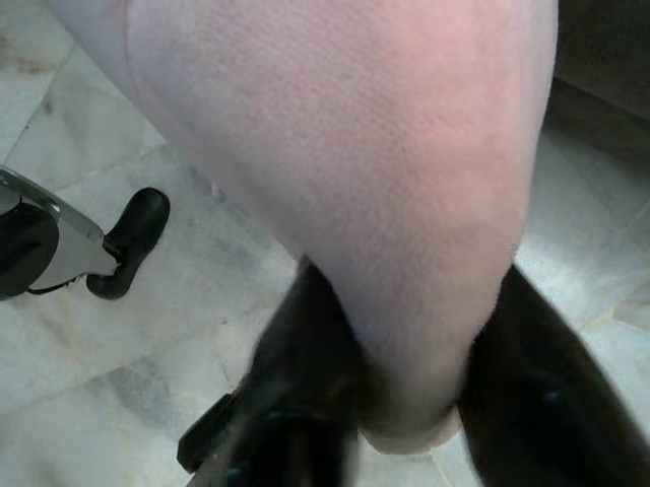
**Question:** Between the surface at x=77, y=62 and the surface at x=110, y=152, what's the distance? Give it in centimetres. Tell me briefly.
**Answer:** Looks like 17.1 cm.

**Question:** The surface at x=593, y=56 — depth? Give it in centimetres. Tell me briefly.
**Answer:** About 40.8 cm.

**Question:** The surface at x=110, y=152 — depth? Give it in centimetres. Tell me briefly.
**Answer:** Roughly 69.3 cm from the viewpoint.

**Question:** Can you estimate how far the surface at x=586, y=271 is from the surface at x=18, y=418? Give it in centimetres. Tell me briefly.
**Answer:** Around 96.3 cm.

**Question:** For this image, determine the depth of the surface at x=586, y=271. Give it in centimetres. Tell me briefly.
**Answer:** The depth is 66.2 cm.

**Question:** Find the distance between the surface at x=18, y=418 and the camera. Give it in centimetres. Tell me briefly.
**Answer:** It's roughly 67.4 cm from the lens.

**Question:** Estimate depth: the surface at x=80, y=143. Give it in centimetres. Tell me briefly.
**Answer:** It's 69.7 cm away.

